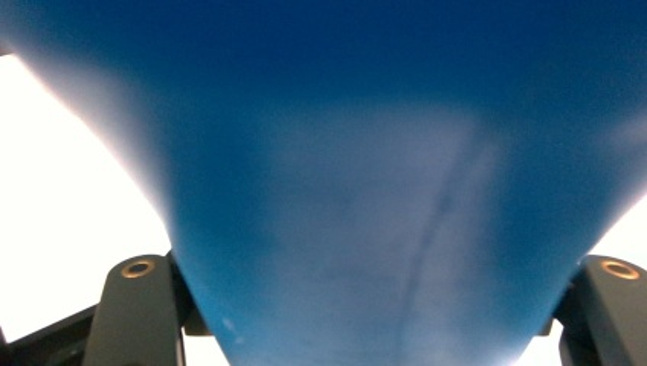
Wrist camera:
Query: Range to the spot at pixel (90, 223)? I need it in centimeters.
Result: It's roughly 20.8 cm from the lens.
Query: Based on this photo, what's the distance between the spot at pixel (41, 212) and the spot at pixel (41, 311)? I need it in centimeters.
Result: Close to 7.9 cm.
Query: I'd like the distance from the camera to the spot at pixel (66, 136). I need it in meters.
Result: 0.278 m.
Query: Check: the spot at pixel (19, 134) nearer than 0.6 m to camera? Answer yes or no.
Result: Yes
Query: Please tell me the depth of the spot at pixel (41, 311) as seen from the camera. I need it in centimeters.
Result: Approximately 16.8 cm.
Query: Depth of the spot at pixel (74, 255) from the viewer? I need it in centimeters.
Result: Somewhere near 19.2 cm.
